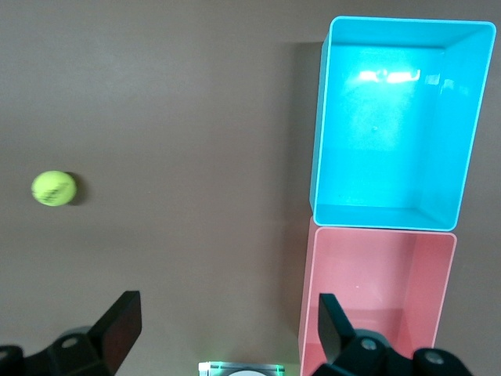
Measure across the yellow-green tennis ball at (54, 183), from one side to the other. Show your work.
True span ≈ 6.5 cm
Edge pixels: (54, 171), (54, 205)
Span in pixels = 205 - 171 = 34 px
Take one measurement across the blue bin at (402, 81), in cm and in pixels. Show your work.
True span ≈ 32.2 cm
Edge pixels: (393, 228), (410, 20)
Span in pixels = sqrt((410 - 393)^2 + (228 - 20)^2) = 209 px
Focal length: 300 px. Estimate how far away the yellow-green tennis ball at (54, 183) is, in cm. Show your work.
Depth = focal length * true span / span in pixels = 300 * 6.5 / 34 = 57.4 cm
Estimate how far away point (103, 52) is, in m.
0.546
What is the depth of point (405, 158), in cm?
58.0
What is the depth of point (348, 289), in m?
0.637
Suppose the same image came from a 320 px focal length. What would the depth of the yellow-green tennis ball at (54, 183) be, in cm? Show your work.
Depth = focal length * true span / span in pixels = 320 * 6.5 / 34 = 61.2 cm
